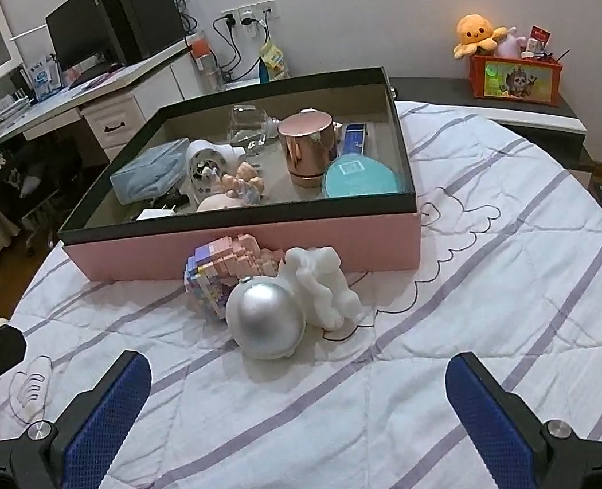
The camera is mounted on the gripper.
point column 14, row 401 distance from lens (cm): 19.6
true distance point column 14, row 401 to point column 178, row 263 (cm): 19.1
point column 406, row 291 range from camera (cm): 20.9
point column 39, row 404 depth estimate (cm): 19.1
nearer of point column 332, row 172 and point column 351, row 249: point column 351, row 249
distance from camera to point column 188, row 476 (cm): 15.0
